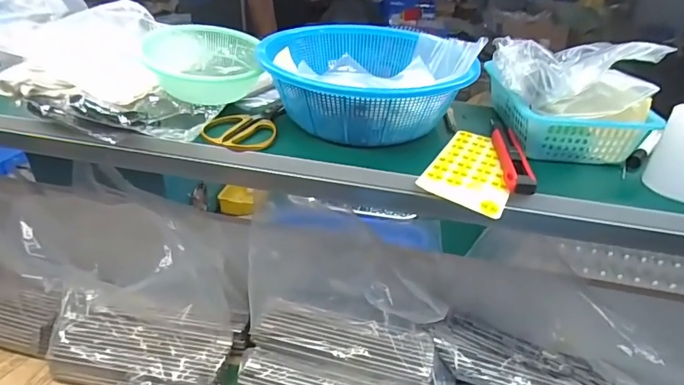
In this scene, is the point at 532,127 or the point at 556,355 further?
the point at 556,355

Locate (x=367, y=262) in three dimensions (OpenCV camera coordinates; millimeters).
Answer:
(37, 104, 669)

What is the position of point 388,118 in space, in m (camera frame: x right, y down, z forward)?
(0.053, -0.084, 0.508)

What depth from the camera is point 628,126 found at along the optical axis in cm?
49.7

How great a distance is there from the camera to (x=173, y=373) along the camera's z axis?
706 millimetres

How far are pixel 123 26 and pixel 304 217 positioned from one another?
39.1cm

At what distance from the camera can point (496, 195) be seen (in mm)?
475

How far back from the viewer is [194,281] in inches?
26.45

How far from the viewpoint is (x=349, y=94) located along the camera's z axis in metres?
0.49

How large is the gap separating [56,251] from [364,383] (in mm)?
560

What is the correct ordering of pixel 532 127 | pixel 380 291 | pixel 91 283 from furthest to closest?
pixel 91 283 > pixel 380 291 > pixel 532 127

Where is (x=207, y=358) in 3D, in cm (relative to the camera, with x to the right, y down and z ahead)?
(-21.6, 26.7, 71.8)

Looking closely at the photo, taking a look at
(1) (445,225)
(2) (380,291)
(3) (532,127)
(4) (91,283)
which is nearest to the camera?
(3) (532,127)

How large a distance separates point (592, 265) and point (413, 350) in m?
0.41

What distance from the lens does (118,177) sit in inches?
28.04

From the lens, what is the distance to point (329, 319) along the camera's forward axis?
2.379 feet

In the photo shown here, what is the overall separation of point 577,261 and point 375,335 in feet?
1.47

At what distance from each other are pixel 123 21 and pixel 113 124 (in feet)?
0.77

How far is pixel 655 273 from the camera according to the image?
841 mm

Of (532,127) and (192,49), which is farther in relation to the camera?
(192,49)

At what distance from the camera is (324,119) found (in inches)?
20.59

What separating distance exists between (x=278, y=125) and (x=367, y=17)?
72.5 centimetres

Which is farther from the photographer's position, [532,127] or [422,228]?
[422,228]
